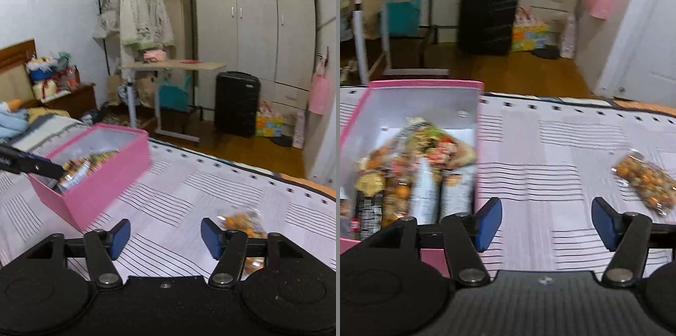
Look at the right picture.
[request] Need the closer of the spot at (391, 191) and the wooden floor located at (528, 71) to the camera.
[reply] spot at (391, 191)
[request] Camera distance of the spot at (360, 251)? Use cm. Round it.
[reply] 7
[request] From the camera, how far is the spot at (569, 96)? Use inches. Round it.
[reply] 54
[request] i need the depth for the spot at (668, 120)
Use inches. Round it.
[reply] 23
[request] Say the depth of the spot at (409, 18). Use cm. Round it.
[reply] 119
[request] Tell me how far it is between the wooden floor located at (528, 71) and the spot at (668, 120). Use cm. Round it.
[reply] 109
